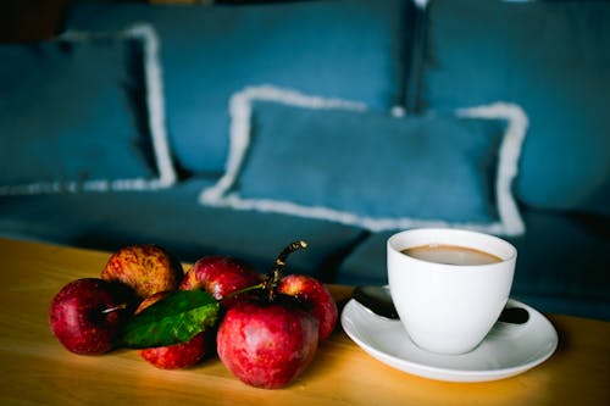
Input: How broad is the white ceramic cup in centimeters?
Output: 8.6
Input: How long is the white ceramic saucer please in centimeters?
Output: 14.8
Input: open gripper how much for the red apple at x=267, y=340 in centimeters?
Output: 6.5
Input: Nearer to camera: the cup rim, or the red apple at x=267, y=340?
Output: red apple
